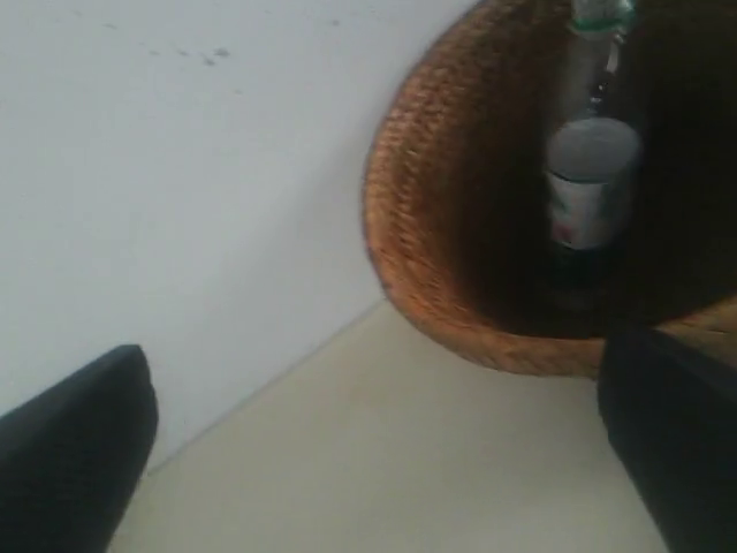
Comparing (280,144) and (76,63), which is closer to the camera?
(76,63)

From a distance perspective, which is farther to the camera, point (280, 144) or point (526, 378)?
point (526, 378)

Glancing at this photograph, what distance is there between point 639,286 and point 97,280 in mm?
410

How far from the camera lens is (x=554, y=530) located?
42.0cm

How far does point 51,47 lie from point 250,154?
128 millimetres

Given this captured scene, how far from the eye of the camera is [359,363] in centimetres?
57.4

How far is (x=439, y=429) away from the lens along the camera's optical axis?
0.500 metres

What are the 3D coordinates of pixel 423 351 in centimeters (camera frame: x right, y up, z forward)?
(5.5, -9.7, 54.2)

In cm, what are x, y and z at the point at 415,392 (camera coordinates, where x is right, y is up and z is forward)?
(4.6, -13.1, 52.8)

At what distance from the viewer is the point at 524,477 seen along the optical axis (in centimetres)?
44.6

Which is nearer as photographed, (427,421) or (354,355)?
(427,421)

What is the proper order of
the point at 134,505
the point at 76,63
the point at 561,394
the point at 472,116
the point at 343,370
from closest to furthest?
the point at 76,63 < the point at 472,116 < the point at 561,394 < the point at 343,370 < the point at 134,505

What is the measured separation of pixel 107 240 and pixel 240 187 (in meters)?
0.096

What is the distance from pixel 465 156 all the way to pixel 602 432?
23.2 centimetres

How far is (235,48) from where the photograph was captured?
32.4cm

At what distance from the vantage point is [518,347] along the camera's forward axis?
0.247 meters

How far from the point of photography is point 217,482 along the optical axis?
604mm

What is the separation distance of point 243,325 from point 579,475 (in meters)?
0.310

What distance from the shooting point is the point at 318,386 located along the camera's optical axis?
58.9cm

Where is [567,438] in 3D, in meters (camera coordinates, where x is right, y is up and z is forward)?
(0.156, -0.145, 0.442)

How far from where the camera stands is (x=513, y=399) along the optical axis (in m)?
0.478

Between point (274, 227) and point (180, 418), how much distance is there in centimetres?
29.8

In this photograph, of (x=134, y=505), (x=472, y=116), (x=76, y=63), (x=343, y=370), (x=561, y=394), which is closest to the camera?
(x=76, y=63)
